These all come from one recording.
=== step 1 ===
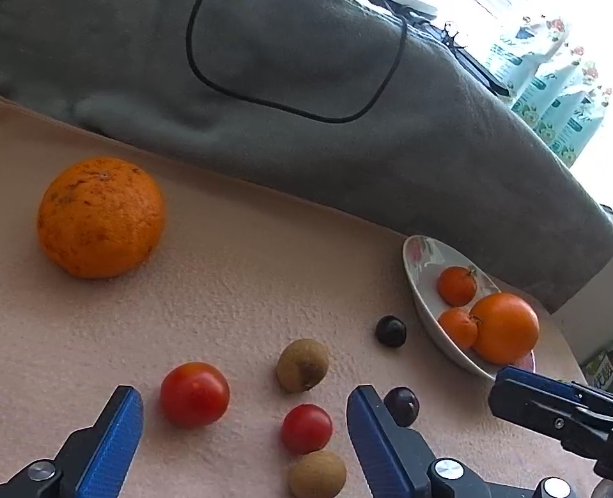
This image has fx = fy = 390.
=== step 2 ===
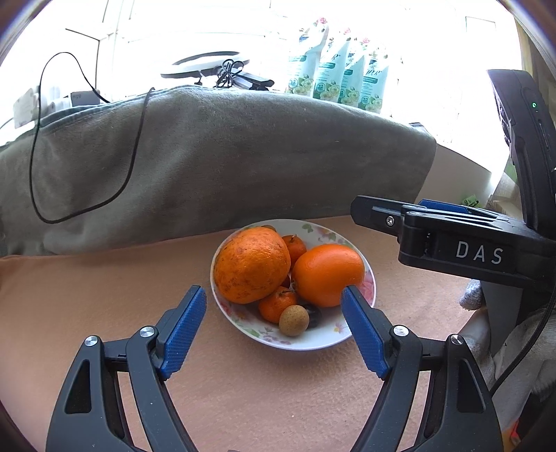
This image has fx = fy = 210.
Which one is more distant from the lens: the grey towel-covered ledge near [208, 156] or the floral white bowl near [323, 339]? The grey towel-covered ledge
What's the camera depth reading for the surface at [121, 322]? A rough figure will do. 17 cm
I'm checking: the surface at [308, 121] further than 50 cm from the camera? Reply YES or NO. NO
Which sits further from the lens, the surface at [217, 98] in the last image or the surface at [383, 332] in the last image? The surface at [217, 98] in the last image
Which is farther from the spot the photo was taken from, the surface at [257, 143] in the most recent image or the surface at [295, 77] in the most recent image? The surface at [295, 77] in the most recent image
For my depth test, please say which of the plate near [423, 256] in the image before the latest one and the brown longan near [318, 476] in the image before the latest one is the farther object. The plate
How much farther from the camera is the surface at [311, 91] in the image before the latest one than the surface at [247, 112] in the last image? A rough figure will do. 9 cm
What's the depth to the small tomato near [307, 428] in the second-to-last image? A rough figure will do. 17 cm
